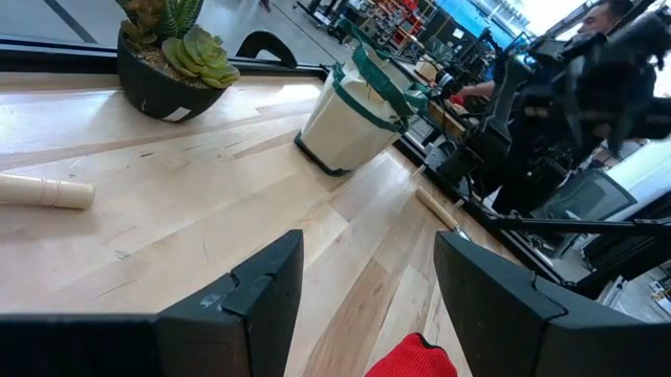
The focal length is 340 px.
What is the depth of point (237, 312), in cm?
5.9
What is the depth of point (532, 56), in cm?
72.9
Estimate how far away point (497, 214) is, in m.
0.758
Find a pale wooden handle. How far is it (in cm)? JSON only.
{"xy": [24, 190], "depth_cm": 19.9}
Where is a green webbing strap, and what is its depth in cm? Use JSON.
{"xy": [396, 127], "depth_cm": 43.9}
